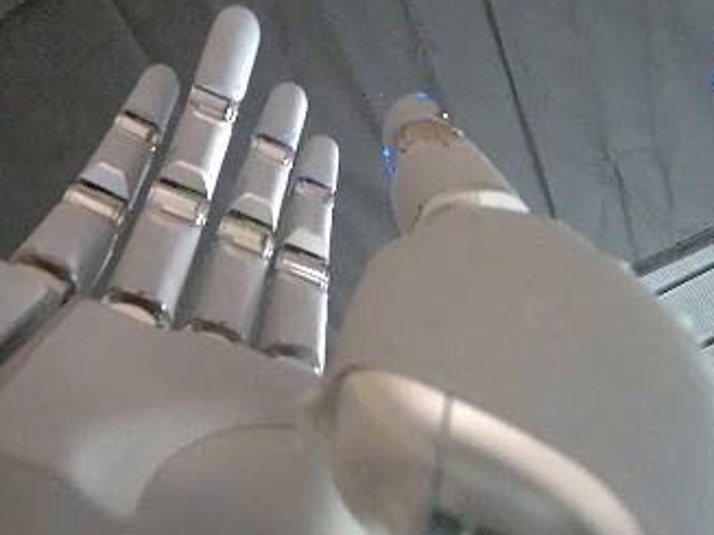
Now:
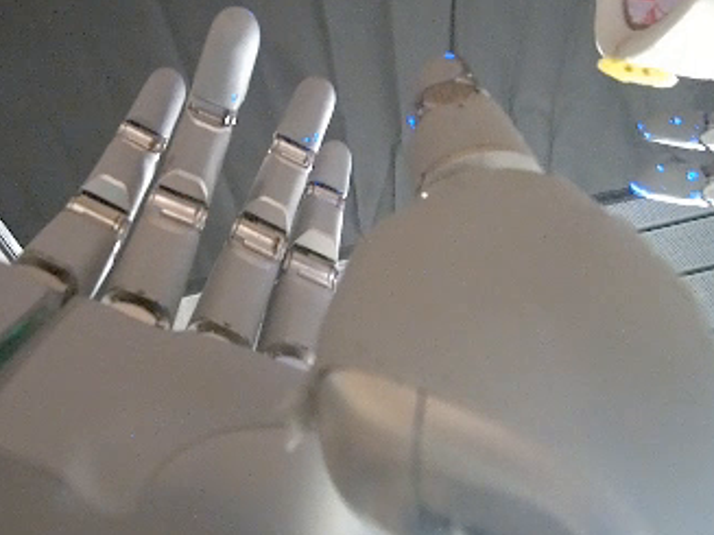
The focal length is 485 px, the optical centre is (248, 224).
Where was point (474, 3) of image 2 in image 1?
[531, 71]
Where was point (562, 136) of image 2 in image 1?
[674, 166]
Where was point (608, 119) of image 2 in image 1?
out of view
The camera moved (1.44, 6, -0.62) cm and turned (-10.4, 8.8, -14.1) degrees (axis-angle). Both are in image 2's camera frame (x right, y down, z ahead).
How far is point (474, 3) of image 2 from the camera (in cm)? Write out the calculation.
Match in image 1: (531, 71)
Lens distortion: small, but non-square pixels can throw off triangulation
Depth by eye ~ 64.9 cm
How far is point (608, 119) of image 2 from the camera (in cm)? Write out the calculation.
Match in image 1: out of view, so can't triangulate
Depth by eye ~ 76.3 cm
